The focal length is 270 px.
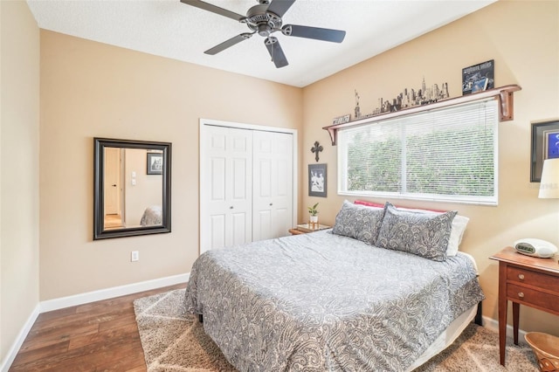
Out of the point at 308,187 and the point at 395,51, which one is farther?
the point at 308,187

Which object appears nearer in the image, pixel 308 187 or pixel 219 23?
pixel 219 23

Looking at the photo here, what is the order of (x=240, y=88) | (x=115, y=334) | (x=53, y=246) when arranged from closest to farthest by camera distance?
(x=115, y=334), (x=53, y=246), (x=240, y=88)

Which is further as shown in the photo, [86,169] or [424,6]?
[86,169]

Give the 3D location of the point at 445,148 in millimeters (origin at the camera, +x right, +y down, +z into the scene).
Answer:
(1659, -372, 2742)

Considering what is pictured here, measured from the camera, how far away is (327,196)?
411 cm

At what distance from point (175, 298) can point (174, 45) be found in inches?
111

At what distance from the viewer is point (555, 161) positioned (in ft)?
5.81

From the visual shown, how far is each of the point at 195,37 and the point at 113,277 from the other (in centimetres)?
280

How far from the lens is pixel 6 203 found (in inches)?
75.5

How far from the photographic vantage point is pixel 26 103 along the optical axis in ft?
7.77

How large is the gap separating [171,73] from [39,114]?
1.43m

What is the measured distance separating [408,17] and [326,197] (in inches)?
95.0

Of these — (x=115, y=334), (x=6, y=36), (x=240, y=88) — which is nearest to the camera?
(x=6, y=36)

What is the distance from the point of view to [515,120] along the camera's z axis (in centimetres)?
223

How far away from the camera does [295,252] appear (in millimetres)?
2434

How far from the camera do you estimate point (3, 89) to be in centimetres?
188

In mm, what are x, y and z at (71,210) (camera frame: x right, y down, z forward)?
(-2196, 253, 2883)

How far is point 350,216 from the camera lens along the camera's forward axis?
120 inches

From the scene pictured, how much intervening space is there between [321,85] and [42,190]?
371cm

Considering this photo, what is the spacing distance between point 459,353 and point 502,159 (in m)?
1.59

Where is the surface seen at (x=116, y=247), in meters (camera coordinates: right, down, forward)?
(-1.87, 0.71, 3.14)

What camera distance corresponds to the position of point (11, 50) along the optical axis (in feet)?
6.64
